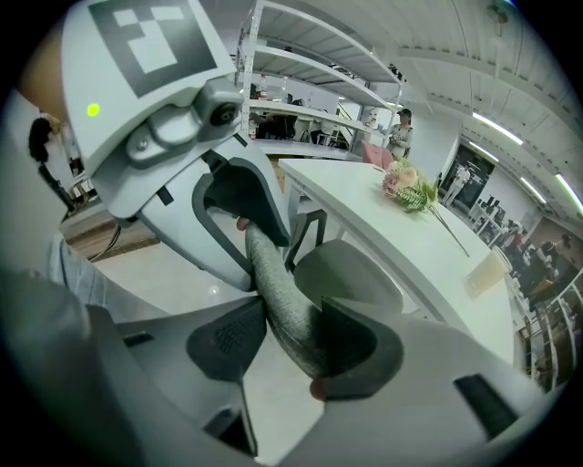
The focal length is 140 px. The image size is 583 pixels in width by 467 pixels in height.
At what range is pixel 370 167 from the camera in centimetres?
58.0

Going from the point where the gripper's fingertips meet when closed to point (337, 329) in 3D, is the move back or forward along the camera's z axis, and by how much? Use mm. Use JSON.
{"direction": "back", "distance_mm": 33}

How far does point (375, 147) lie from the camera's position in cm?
136.2

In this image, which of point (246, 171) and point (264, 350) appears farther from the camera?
point (264, 350)

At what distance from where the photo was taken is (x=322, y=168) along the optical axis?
41.0 centimetres

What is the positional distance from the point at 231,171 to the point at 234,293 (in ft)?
3.009

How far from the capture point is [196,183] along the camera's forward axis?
69 mm

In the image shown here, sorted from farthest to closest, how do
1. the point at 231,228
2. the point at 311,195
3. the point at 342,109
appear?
the point at 342,109 > the point at 231,228 > the point at 311,195

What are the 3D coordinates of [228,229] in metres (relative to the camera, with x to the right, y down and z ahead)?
(-0.606, 0.002, 1.201)

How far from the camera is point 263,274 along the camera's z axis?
4.24 inches

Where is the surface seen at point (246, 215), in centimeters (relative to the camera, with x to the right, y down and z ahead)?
(-4.8, -1.4, 13.5)

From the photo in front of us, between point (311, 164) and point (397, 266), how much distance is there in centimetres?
37.8

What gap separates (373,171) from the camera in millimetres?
534

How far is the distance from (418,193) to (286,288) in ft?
1.110

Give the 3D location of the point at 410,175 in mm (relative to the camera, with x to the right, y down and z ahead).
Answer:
(241, -111, 221)

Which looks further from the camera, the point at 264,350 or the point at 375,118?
the point at 375,118

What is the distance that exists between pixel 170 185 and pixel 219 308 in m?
0.076

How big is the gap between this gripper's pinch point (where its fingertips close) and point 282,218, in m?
0.066

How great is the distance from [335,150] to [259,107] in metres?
1.202

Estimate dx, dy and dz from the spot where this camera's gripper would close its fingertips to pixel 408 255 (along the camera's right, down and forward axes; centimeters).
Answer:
(17.9, -1.3, 6.1)

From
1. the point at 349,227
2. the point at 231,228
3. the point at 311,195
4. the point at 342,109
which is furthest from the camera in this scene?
the point at 342,109

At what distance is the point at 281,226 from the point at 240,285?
0.201 ft

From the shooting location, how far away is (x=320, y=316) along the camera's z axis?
9.7cm

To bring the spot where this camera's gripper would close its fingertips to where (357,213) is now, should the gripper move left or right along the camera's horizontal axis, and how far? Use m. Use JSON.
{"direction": "right", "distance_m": 0.121}

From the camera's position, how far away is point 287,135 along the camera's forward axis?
97.99 inches

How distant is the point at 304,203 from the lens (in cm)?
168.5
